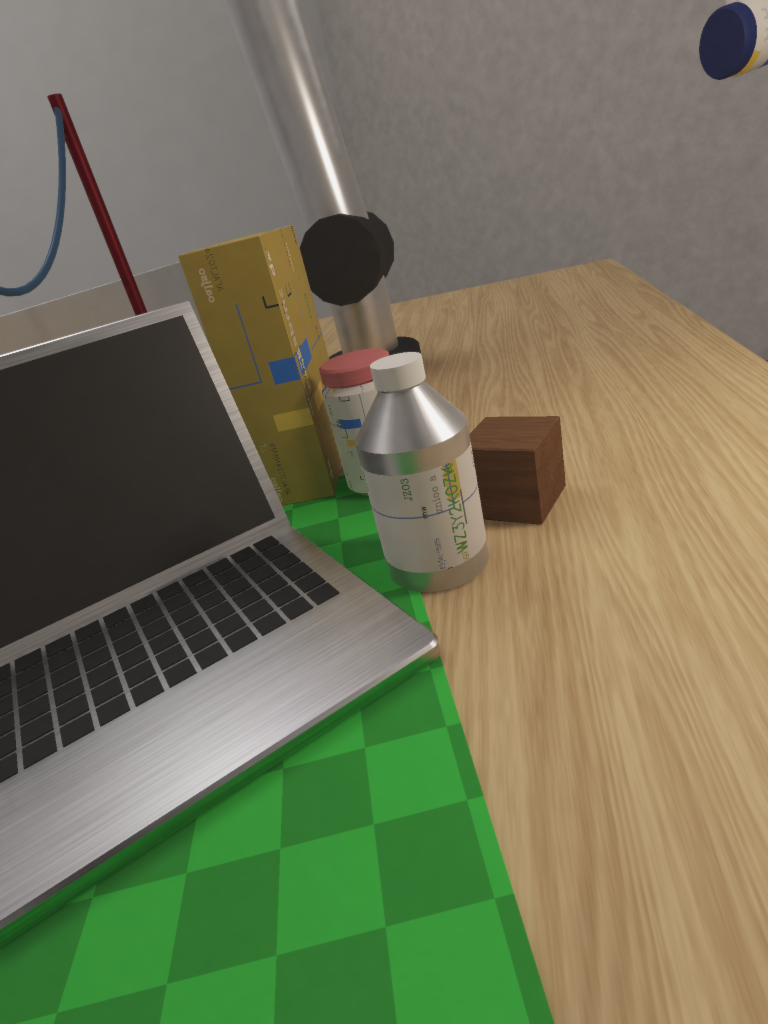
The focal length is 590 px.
depth of the jar seen at (735, 39)
I need it in millimeters. Answer in a sentence.
The jar seen at (735, 39) has a depth from the camera of 591 millimeters.
From where this photo was taken, how far away is the box seen at (269, 354)? I need it in millimeters. Answer in a sentence.
Measured from the camera, the box seen at (269, 354) is 469 millimeters away.
Which one is deeper in the image, the laptop seen at (154, 608) or pixel (282, 933)? Answer in a sentence.
Between pixel (282, 933) and the laptop seen at (154, 608), the one lying at greater depth is the laptop seen at (154, 608).
